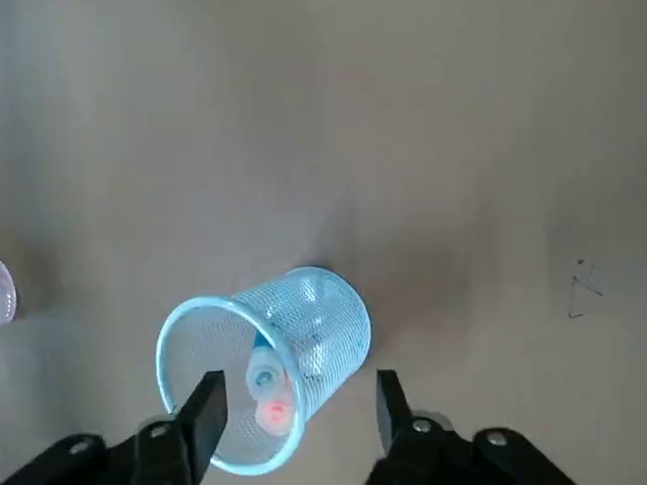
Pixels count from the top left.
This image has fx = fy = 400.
Less than 8 cm from the camera: is that where the orange pencil at (x=271, y=414) is? Return a boolean. Answer: False
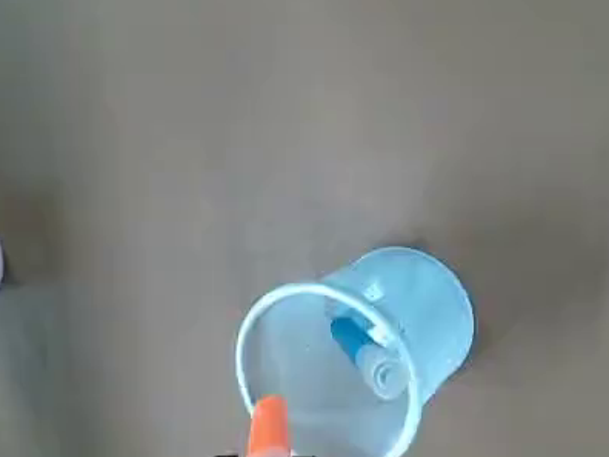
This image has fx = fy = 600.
Less than 20 cm from the camera: is that where the spot at (x=85, y=91) is? Return a boolean. Answer: False
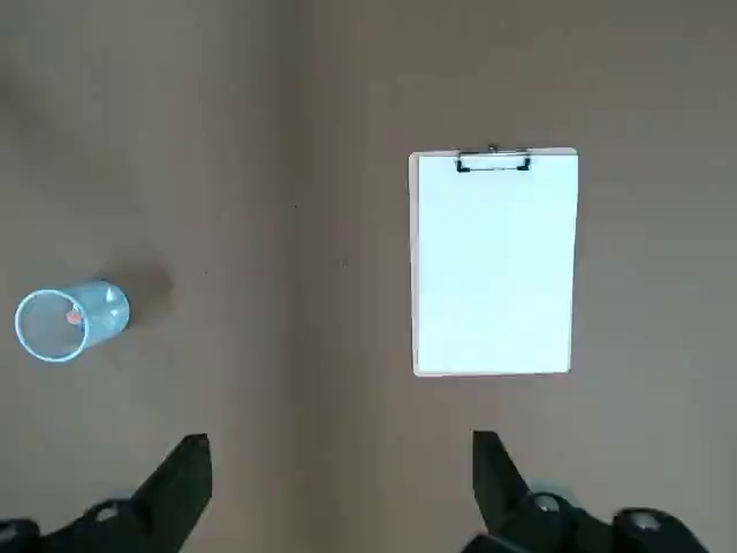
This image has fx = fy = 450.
Less than 100 cm from the camera: is that where the clipboard at (x=495, y=265) is? Return a boolean. Answer: True
